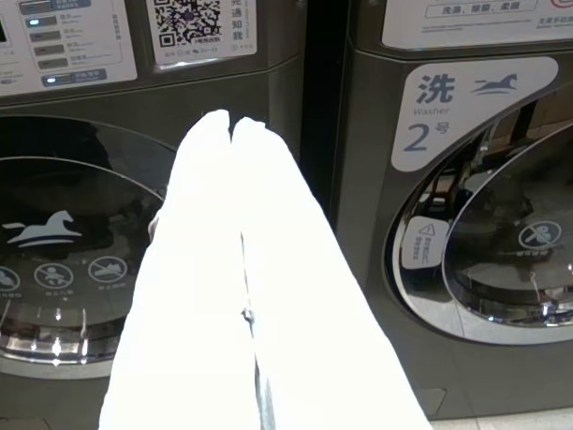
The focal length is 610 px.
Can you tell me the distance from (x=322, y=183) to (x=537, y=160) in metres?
0.252

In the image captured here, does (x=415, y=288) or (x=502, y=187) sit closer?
(x=502, y=187)

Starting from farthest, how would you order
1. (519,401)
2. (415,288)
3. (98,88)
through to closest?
(519,401) → (415,288) → (98,88)

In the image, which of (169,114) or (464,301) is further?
(464,301)

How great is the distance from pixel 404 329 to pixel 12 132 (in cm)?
66.7

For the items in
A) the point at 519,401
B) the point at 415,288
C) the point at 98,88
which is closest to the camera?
the point at 98,88

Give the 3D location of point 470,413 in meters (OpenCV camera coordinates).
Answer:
(0.344, 0.378, 1.282)

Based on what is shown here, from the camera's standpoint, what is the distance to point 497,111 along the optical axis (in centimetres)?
70.4

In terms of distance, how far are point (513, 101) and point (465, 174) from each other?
0.375 feet

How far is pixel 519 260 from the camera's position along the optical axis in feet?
3.069

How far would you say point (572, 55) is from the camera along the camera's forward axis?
2.163ft

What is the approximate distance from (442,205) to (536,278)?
0.818 feet

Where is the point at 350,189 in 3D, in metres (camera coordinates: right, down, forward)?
(0.077, -0.033, 0.795)

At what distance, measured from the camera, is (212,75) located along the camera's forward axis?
615 millimetres

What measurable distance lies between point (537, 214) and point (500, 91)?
9.67 inches

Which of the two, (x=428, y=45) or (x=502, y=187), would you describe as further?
(x=502, y=187)

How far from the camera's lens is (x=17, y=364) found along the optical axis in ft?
3.083

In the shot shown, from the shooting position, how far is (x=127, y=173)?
27.64 inches

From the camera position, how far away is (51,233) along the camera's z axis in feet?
2.506

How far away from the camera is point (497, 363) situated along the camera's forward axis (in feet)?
3.708

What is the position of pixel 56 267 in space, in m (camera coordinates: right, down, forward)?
(-0.313, 0.072, 0.811)

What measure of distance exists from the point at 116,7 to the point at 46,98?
12.6 cm

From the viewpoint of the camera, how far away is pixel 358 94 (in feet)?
2.259
